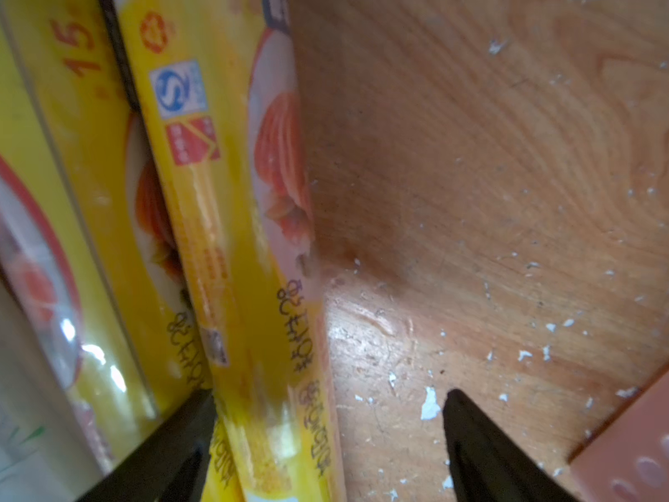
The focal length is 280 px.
To line up with the yellow roll at pixel (248, 304), the gripper must shift left.
Judging by the wrist camera, the tool tip reaches alignment with the yellow roll at pixel (248, 304) by moving up.
